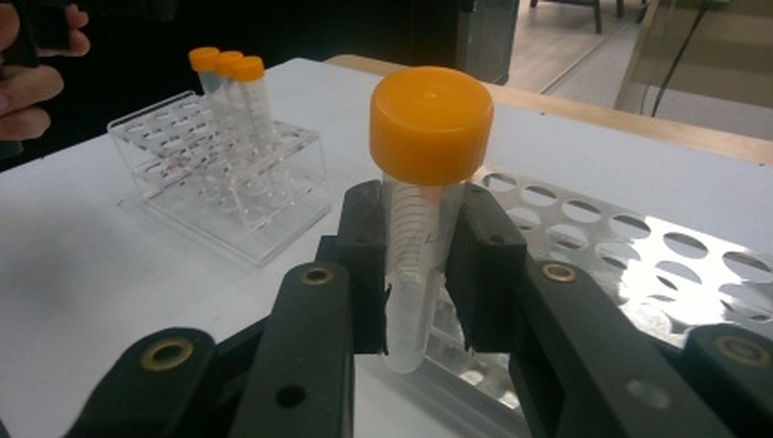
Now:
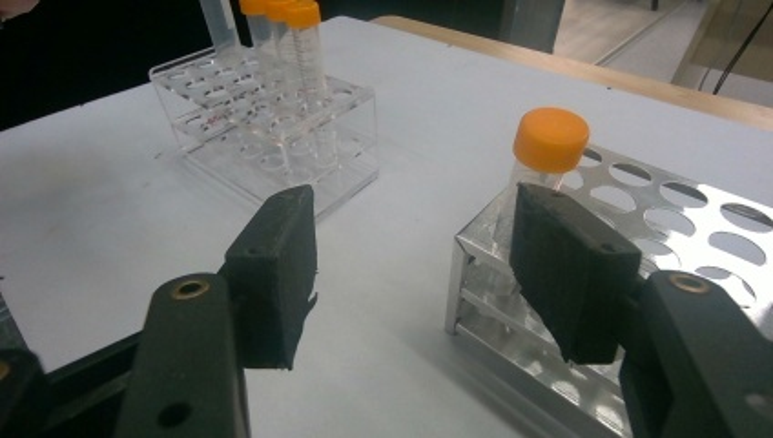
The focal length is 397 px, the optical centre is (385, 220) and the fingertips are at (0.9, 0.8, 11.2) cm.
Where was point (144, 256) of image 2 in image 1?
[109, 301]
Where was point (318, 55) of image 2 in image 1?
[265, 104]
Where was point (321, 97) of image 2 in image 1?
[271, 141]
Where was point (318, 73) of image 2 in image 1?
[266, 120]
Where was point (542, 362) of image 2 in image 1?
[483, 373]
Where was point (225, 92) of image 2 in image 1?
[180, 141]
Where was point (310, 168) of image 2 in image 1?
[265, 207]
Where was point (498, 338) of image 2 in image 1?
[442, 354]
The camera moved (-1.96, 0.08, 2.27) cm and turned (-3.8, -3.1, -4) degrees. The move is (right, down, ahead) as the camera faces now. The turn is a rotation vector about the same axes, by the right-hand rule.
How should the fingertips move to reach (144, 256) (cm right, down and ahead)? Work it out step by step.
Same point in image 1: (109, 301)
Lens distortion: small
Without the rotation = (109, 301) rotated by (3.8, 3.1, 4) degrees = (138, 254)
Shift in x = 138 - 144 = -6 px, too small to triangulate
Estimated depth: about 25.6 cm
Right of the camera = (x - centre x) * depth / focal length = (144 - 385) * 25.6 / 397 = -15.5 cm
Down from the camera = (y - centre y) * depth / focal length = (256 - 220) * 25.6 / 397 = 2.3 cm
Offset = (right, down, depth) - fingertips = (-15.5, 2.3, 25.6) - (0.9, 0.8, 11.2) = (-16.4, 1.5, 14.4) cm
If I closed now, would that point be between the fingertips? no
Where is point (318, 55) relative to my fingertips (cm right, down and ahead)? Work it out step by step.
Same point in image 1: (265, 104)
Lens distortion: small
Without the rotation = (265, 104) rotated by (3.8, 3.1, 4) degrees = (295, 69)
Shift in x = 295 - 318 = -23 px
Pixels from centre = 295 - 385 = -90 px
Depth = (focal length * move right - pixels from centre * move ahead) / shift = (397 * (-1.96) - (-90) * 2.27) / (-23) = (-778.12 - (-204.3)) / (-23) = -573.82 / (-23) = 24.9 cm
Right of the camera = (x - centre x) * depth / focal length = (318 - 385) * 24.9 / 397 = -4.2 cm
Down from the camera = (y - centre y) * depth / focal length = (55 - 220) * 24.9 / 397 = -10.3 cm
Offset = (right, down, depth) - fingertips = (-4.2, -10.3, 24.9) - (0.9, 0.8, 11.2) = (-5.1, -11.1, 13.7) cm
If I closed now, would that point be between the fingertips? no
